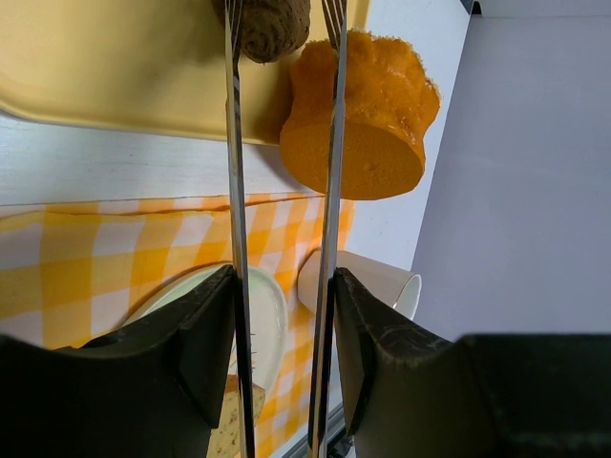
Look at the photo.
Farther one, the spot at pixel <541, 252> or the spot at pixel <285, 189>? Tell me briefly.
Farther: the spot at pixel <541, 252>
distance from camera to the spot at pixel <101, 141> (millimetres)? Answer in a sentence.
I'd say 204 mm.
From the camera's point of view, how much farther is the spot at pixel <446, 296> than the spot at pixel <72, 115> (millimetres)? Tell me briefly.
589 mm, approximately.
Distance of the spot at pixel <29, 261> from camera < 130 mm? Write 1 for yes and 0 for no.
0
If I'm looking through this camera, how far away is the spot at pixel <461, 52> (millimetres)? Tell me briefly.
Roughly 689 mm from the viewpoint.
Find the distance between the spot at pixel <461, 52> and the spot at pixel <29, 261>. I need it in millimetres. Tell me briefly.
About 754 mm apart.
